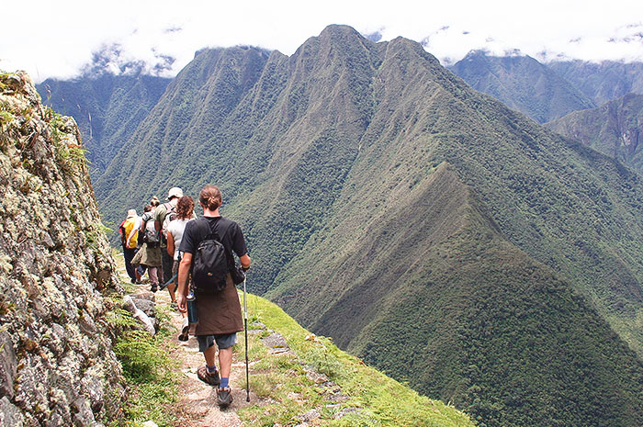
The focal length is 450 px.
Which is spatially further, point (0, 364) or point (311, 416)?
point (311, 416)

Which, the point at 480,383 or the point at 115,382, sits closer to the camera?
the point at 115,382

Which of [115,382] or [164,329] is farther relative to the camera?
[164,329]

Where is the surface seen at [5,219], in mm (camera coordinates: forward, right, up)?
(4469, -3165, -55)

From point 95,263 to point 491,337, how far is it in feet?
267

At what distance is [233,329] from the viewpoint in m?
6.34

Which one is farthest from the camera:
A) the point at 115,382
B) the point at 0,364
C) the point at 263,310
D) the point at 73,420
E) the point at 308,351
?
the point at 263,310

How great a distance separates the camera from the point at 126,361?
6.69 meters

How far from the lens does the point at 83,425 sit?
4.54 metres

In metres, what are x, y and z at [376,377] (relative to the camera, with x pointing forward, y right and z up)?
(10.30, 1.26, -3.80)

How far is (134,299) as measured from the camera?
970cm

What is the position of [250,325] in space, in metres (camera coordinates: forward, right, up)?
(11.54, -1.84, -2.90)

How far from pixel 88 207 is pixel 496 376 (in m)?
76.6

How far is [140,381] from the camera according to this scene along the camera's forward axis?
21.9 ft

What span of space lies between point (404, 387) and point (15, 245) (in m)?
9.85

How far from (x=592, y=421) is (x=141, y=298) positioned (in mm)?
81575

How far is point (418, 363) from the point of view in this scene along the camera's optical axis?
78.5m

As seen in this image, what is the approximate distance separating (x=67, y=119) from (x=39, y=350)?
6.34 metres

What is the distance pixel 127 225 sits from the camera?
12.9 metres

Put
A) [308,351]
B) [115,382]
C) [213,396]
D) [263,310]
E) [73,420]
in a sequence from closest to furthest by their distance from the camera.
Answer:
[73,420] < [115,382] < [213,396] < [308,351] < [263,310]

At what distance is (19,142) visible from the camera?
17.7 feet

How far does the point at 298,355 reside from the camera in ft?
30.5

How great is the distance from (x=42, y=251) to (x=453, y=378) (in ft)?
252
